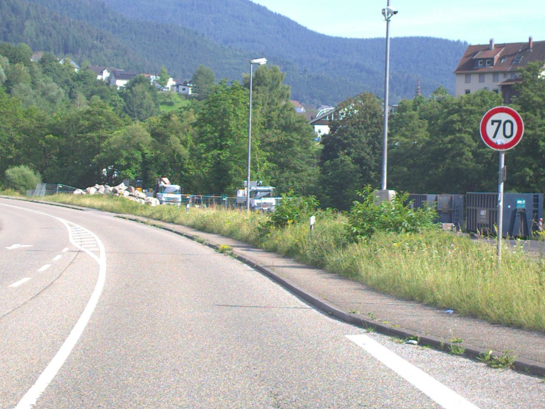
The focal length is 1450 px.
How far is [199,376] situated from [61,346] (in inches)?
137

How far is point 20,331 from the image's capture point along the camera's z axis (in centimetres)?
1840

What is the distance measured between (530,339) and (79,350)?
16.4ft

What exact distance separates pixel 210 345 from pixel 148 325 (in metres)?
2.89

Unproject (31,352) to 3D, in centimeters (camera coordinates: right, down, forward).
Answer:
(-265, 162, 1593)

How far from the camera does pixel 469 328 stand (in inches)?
692

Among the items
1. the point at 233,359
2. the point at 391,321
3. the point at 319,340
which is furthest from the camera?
the point at 391,321

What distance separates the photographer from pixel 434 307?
68.0 feet

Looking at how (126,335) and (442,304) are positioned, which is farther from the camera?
(442,304)

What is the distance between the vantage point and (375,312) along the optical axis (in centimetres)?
2003

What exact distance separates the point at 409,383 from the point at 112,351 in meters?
4.40

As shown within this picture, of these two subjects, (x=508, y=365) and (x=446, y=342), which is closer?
(x=508, y=365)

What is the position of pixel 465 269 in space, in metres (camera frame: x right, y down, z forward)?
(2.90, 0.97, 21.85)

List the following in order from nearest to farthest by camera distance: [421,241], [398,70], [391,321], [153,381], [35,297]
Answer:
[153,381] < [391,321] < [35,297] < [421,241] < [398,70]

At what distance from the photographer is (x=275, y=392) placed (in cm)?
1237

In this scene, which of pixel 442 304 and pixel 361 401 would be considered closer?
pixel 361 401

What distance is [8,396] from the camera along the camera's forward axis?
12278mm

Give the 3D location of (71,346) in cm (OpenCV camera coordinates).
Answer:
(-229, 161, 1659)

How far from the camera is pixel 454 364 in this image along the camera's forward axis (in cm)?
1450

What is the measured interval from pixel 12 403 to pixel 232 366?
3.14 meters

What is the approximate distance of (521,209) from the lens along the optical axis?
79.6 meters

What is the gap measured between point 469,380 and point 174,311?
9.40 meters

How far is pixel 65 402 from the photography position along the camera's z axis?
463 inches
